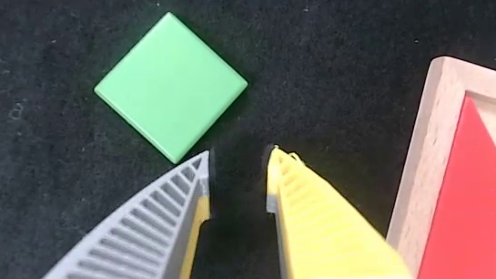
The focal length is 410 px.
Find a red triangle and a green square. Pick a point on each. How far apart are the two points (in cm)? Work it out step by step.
Red triangle: at (480, 257), depth ≈ 14.3 cm
Green square: at (170, 87), depth ≈ 13.0 cm
Offset in the image plane ≈ 12.0 cm
Depth offset = 14.3 - 13.0 = 1.3 cm
Distance = sqrt(offset in the image plane^2 + depth offset^2) = sqrt(12.0^2 + 1.3^2) = 12.1 cm
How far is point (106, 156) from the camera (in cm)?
13.6
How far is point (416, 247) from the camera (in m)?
0.141
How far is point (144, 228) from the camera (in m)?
0.094
